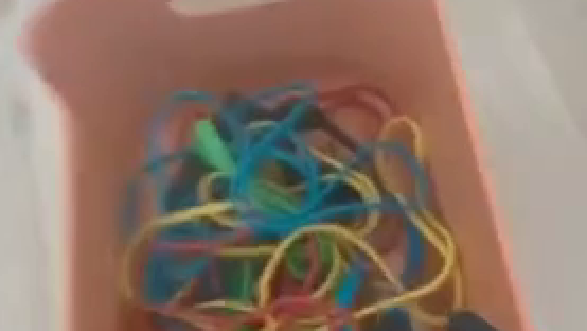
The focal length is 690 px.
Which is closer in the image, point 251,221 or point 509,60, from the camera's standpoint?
point 251,221

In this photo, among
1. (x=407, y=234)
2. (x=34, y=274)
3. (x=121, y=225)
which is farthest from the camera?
(x=34, y=274)

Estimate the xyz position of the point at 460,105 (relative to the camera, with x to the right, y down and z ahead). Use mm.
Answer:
(53, -19, 216)

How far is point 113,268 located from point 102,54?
80 mm

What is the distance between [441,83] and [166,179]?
0.370 ft

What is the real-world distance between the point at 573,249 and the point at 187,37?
0.173 m

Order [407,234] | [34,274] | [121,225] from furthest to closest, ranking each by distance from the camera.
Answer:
[34,274] → [121,225] → [407,234]

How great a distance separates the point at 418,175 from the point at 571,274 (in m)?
0.072

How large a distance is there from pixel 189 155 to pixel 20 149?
0.097 m

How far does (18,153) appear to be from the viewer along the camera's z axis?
325 mm

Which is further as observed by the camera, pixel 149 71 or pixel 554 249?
pixel 149 71

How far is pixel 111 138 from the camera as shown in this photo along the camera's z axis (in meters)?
0.279

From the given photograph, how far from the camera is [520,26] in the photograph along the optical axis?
12.59 inches

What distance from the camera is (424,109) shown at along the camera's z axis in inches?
10.47

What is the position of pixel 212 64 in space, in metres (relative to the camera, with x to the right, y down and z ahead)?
(-0.032, -0.040, 0.290)

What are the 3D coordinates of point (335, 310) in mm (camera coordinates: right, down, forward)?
(15, 50, 231)

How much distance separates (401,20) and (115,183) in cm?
12.7

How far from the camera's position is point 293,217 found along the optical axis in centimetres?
24.6

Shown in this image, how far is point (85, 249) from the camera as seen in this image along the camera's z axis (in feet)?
0.799

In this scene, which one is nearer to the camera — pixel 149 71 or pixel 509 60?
pixel 149 71

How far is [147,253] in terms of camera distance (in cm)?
26.2

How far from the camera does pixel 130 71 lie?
0.921 feet

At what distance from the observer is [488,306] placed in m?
0.206
